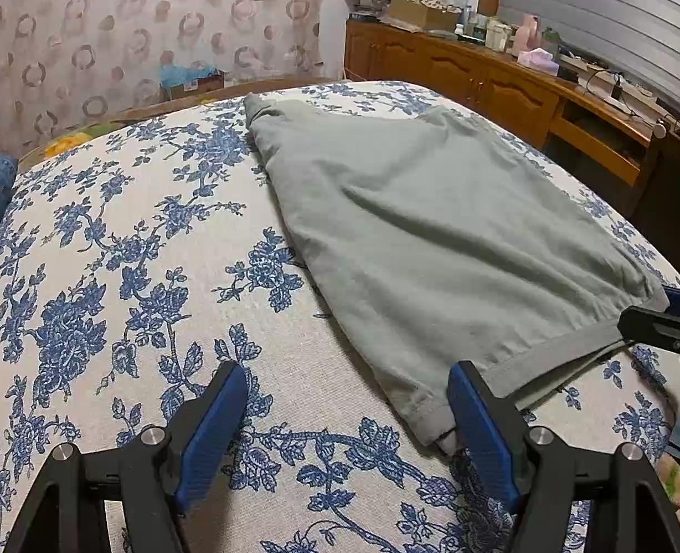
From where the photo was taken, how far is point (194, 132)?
0.27m

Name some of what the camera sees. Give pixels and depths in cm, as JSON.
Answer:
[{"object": "grey-green pants", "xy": [438, 237], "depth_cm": 17.1}, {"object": "floral-covered table", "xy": [134, 270], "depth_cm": 15.7}]

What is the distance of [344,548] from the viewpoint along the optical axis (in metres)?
0.08

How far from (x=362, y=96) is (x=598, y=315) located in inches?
13.12

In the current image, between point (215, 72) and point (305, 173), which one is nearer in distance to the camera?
point (305, 173)

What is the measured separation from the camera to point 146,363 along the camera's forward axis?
12.3 centimetres

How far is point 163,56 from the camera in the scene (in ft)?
4.63

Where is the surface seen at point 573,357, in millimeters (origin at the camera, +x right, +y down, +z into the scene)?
(106, 36, 126)

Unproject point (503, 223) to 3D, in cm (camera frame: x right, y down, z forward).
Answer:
(9.5, -3.2, 18.3)

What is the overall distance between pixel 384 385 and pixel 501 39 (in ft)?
6.01

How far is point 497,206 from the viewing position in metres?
0.20

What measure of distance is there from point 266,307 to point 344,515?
0.09 metres

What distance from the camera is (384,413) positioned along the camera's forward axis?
4.63 inches

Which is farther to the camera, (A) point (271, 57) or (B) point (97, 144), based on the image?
(A) point (271, 57)

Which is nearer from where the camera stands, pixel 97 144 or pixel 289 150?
pixel 289 150

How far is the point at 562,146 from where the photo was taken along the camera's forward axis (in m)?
1.05

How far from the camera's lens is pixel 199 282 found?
0.508 ft

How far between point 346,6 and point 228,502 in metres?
2.41
